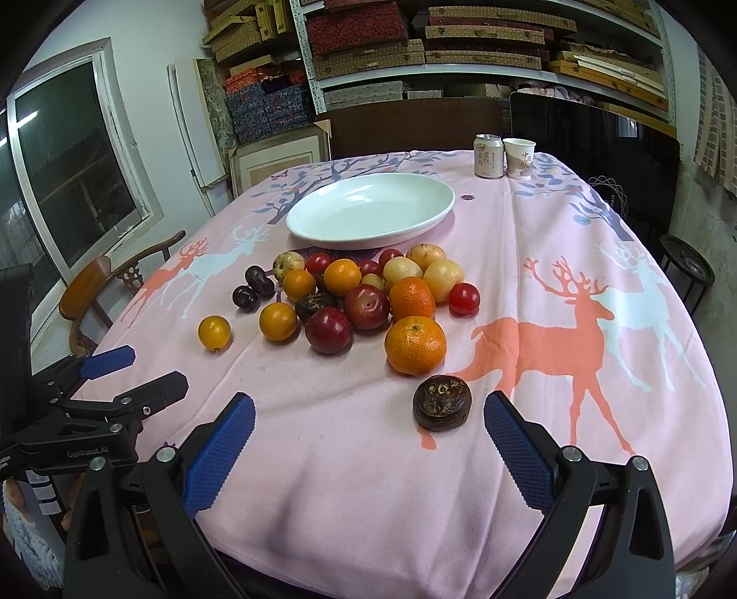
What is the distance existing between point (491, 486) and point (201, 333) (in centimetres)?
29.3

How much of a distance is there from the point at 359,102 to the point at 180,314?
1.316 meters

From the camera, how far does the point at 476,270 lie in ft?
0.981

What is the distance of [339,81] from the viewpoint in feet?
3.342

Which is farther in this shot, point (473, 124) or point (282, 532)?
point (473, 124)

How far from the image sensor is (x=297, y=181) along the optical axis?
660 millimetres

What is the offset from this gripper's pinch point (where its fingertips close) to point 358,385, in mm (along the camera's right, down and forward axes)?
(-10, 20, 91)

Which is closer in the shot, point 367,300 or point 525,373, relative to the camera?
point 525,373

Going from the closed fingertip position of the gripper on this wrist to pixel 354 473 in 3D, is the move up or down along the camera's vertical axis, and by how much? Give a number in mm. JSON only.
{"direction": "down", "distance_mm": 68}

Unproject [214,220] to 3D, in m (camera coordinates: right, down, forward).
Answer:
(-0.359, -0.216, 0.558)

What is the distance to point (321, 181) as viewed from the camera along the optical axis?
611 mm

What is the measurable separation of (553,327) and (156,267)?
1507 millimetres

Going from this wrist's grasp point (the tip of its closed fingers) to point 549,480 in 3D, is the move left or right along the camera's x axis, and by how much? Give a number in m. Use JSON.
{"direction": "right", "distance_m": 0.048}

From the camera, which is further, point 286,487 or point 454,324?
point 454,324

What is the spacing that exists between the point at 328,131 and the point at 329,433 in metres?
1.391

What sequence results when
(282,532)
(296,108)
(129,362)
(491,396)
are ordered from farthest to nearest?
(296,108) → (129,362) → (282,532) → (491,396)

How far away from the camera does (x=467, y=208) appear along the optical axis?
1.362ft

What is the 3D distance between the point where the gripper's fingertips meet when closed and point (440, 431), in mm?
80

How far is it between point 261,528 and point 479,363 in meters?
0.205

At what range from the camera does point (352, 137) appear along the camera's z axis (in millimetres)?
1183

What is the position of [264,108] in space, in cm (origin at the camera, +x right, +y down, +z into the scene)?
(-60.8, -117.8, 122.7)

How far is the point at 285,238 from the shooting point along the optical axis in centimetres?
43.3

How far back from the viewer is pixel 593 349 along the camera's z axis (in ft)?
0.644

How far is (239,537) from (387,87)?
153.4 centimetres

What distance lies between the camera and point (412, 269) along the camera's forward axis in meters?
0.267

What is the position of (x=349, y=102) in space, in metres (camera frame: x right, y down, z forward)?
(-0.104, -1.053, 1.117)

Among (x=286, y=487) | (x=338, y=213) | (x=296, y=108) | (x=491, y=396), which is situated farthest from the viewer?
(x=296, y=108)
